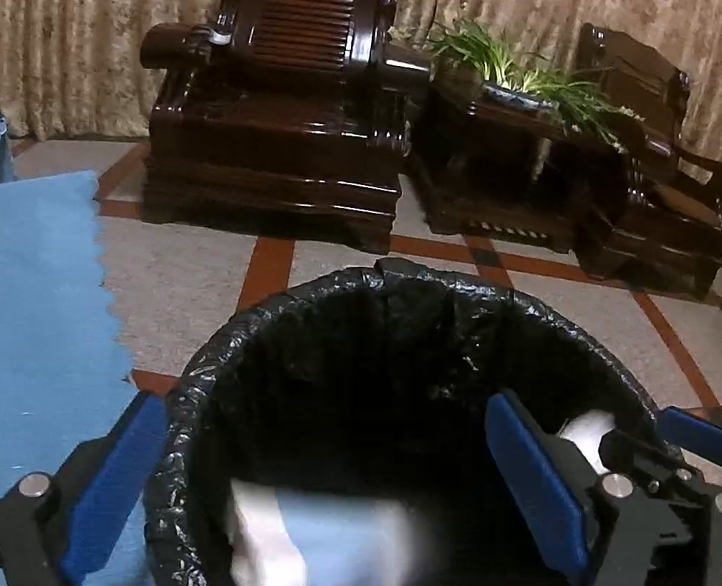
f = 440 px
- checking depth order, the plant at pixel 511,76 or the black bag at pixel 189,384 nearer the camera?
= black bag
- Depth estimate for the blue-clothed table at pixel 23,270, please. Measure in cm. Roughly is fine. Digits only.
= 30
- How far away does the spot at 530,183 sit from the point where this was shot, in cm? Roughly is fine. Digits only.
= 186
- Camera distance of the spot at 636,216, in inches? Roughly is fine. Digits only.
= 55
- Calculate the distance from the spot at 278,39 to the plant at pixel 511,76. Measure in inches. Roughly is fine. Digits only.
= 36
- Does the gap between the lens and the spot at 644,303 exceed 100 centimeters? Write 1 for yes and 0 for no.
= 1
